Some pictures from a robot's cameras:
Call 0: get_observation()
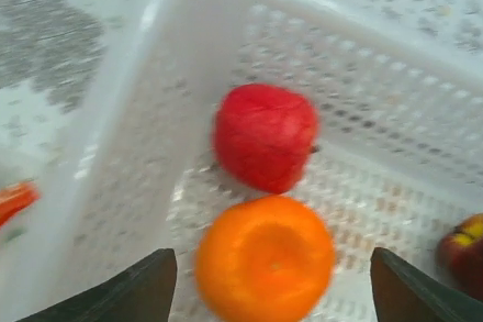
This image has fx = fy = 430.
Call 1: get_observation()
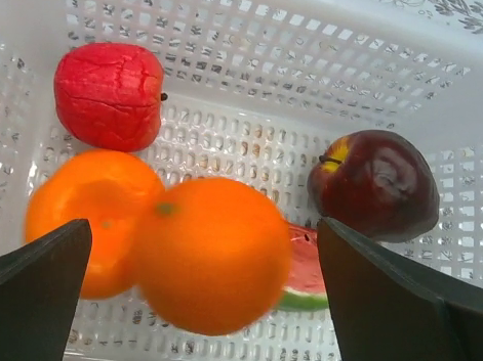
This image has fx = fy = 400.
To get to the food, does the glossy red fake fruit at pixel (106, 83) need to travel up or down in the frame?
down

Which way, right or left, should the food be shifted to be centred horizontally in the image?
right

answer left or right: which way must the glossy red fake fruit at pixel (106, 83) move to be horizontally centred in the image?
right

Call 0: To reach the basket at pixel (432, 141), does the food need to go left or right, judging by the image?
right

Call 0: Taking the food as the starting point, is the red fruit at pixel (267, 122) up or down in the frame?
up

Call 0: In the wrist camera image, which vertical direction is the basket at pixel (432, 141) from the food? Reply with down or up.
up

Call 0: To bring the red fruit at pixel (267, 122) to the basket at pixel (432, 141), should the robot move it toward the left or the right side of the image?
right

